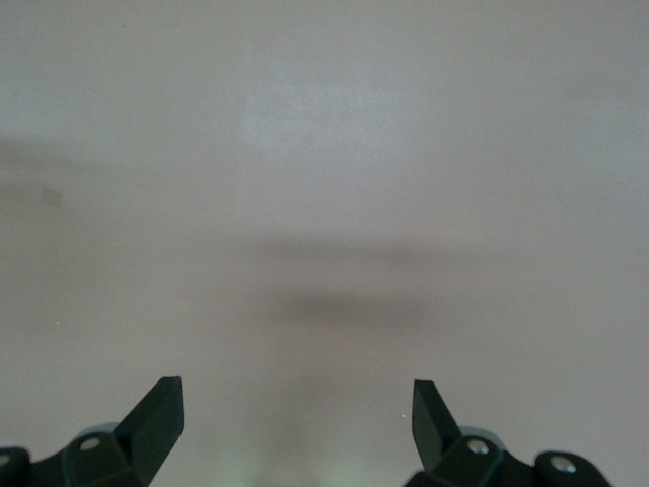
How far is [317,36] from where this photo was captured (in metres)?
0.52

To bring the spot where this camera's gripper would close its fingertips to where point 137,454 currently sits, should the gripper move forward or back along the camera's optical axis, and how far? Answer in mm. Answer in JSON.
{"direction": "back", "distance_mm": 47}

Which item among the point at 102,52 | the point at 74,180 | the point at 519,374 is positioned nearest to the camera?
the point at 102,52

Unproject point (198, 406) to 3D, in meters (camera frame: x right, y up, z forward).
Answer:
(-0.207, -0.259, 0.627)

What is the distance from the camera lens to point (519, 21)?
50.7cm

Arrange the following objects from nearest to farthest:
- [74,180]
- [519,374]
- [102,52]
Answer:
1. [102,52]
2. [74,180]
3. [519,374]

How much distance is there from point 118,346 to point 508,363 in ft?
1.99

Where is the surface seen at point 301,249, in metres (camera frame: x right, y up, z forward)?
(-0.037, -0.006, 0.573)

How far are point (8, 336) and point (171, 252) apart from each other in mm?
304

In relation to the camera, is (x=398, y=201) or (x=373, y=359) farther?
(x=373, y=359)

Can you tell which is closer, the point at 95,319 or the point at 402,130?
the point at 402,130

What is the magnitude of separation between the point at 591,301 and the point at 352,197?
388mm

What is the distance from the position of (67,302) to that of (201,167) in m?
0.30

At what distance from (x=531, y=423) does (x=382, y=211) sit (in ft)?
1.36

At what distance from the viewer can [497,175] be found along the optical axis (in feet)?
1.79

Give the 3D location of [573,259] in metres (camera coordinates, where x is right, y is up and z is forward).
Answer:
(0.358, -0.021, 0.565)

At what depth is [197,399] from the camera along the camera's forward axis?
624 millimetres

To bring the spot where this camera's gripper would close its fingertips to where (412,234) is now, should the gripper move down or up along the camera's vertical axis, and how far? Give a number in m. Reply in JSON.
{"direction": "up", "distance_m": 0.074}

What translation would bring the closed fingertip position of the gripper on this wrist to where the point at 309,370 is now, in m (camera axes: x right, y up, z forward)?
(-0.016, -0.136, 0.446)

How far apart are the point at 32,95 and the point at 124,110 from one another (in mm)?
129

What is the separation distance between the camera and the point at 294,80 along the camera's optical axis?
1.738 ft

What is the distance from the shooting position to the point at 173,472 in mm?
652

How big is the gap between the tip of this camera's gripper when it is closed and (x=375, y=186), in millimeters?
423

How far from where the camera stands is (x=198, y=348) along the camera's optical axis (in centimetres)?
60.8

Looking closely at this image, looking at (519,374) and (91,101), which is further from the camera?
(519,374)

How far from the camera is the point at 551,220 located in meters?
0.56

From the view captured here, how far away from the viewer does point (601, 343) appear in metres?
0.59
